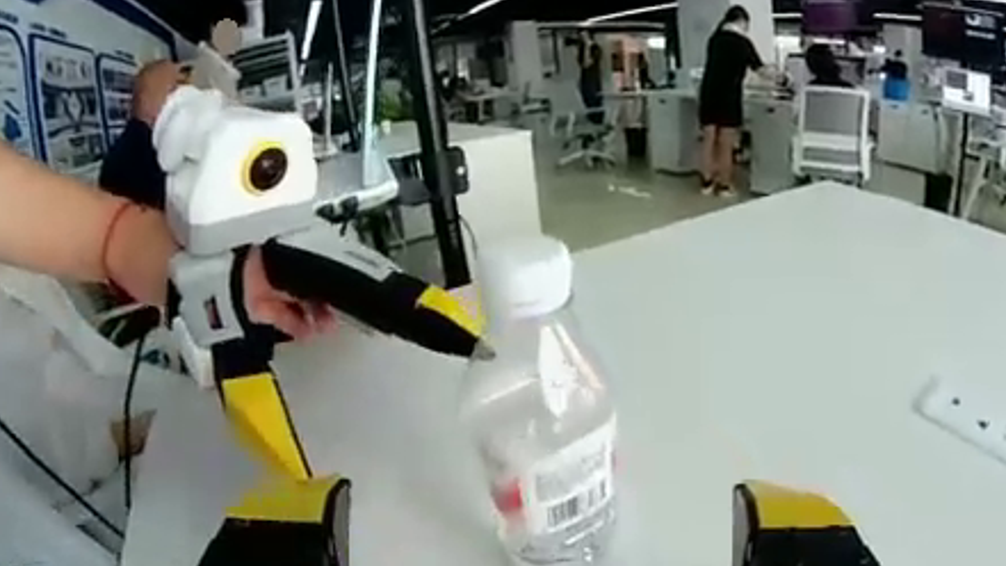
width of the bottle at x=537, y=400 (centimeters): 5.3
